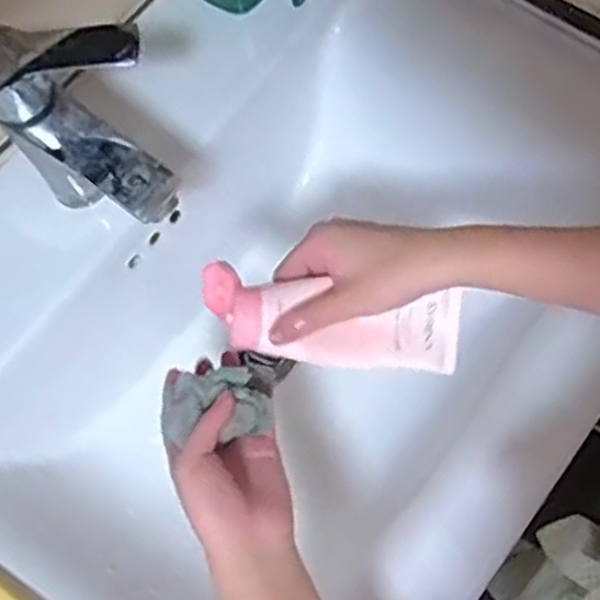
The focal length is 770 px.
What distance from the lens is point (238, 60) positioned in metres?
0.706

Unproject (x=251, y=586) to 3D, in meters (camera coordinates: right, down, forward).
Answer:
(-0.026, 0.160, 0.425)

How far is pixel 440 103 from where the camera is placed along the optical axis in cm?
71.1

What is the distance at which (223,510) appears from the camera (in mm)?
448

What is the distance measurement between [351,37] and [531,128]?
0.187m

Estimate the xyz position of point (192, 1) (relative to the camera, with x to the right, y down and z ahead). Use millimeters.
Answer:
(-89, -253, 687)

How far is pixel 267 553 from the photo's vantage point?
0.437 m

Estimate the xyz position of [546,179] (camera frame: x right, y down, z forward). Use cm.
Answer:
(22.3, -10.7, 68.2)

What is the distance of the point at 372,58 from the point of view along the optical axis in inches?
28.53

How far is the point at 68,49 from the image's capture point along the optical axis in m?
0.506

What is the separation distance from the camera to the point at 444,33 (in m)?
0.680

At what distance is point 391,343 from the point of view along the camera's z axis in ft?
1.602

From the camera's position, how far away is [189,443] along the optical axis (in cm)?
47.0
